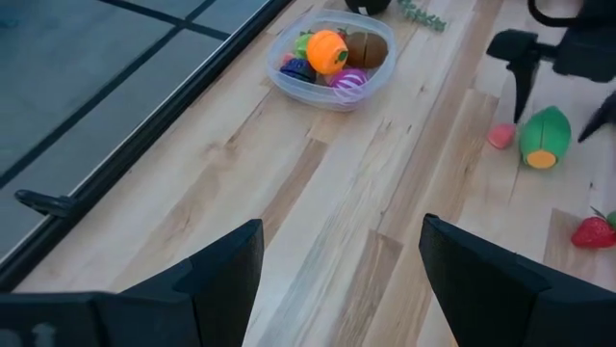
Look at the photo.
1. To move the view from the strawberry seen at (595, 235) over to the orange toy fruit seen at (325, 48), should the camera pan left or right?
left
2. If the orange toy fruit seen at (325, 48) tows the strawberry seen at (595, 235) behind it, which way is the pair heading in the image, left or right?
left
